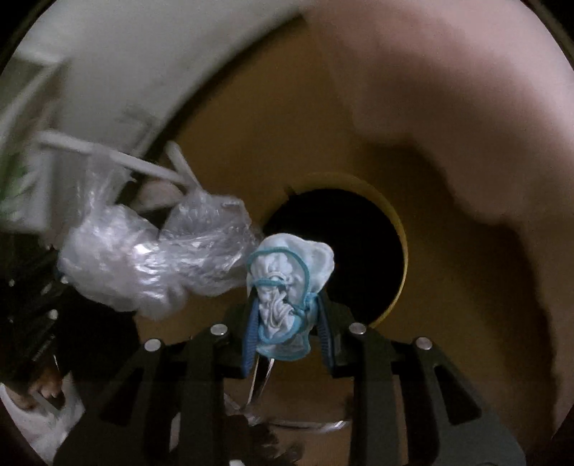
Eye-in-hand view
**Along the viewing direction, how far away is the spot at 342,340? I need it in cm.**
It's 7.6 centimetres away.

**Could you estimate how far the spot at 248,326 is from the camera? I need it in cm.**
Maybe 8.4 centimetres.

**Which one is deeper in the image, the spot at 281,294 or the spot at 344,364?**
Probably the spot at 281,294.

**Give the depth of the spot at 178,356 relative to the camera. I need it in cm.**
6.6 centimetres from the camera.

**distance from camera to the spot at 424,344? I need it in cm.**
Somewhere near 6.4 centimetres.

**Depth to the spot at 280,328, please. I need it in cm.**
I'd say 9.9 centimetres.

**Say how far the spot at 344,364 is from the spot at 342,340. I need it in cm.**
Looks like 1.2 centimetres.

